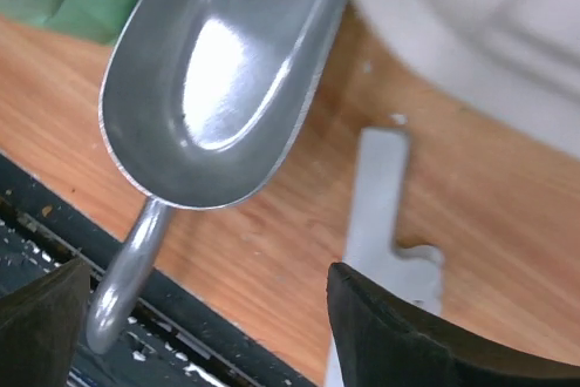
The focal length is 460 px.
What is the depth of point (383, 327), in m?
0.10
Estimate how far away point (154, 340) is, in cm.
27.3
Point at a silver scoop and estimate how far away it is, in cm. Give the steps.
Position in the image: (223, 47)
Endpoints: (101, 103), (274, 169)
Size in pixels = sqrt((274 - 101)**2 + (169 - 103)**2) = 185 px
Actual size ~ 7.8 cm
Distance = focal length * actual size / size in pixels = 460 * 7.8 / 185 = 19.4 cm
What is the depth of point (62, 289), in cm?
12.5
